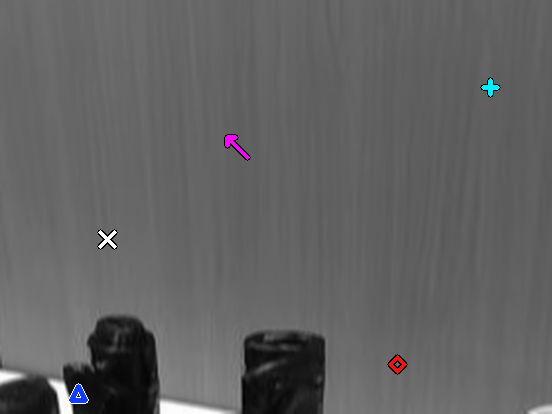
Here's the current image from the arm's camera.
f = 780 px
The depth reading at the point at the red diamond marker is 60.6 cm.
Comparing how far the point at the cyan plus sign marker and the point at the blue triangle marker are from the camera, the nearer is the point at the blue triangle marker.
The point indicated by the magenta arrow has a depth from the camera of 60.7 cm.
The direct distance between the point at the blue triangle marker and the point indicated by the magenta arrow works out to 24.0 cm.
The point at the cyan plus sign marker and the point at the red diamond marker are 22.5 cm apart.
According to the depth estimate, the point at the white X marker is 67.0 cm from the camera.
